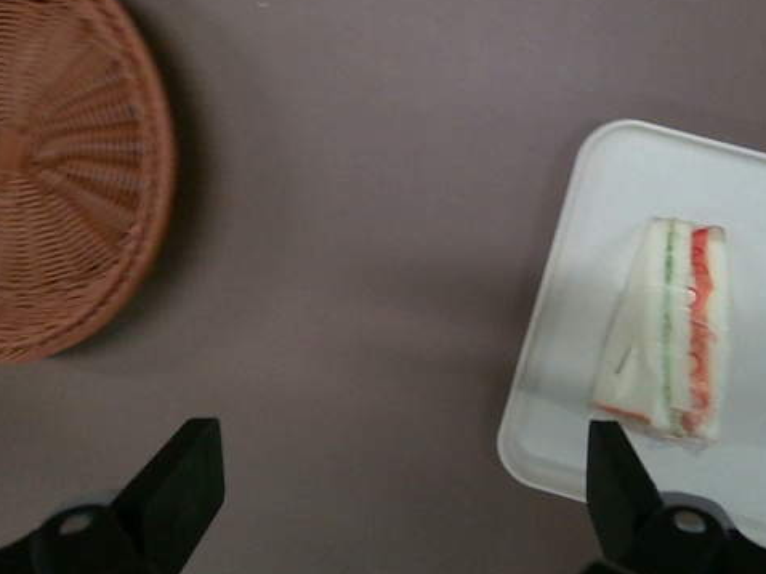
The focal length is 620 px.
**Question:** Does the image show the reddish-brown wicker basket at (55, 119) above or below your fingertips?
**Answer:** above

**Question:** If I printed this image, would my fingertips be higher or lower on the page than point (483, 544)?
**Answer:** higher

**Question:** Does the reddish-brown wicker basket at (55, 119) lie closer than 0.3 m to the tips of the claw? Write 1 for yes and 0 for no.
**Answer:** 0

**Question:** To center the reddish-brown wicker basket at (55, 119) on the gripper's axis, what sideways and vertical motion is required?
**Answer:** left 0.275 m, up 0.082 m

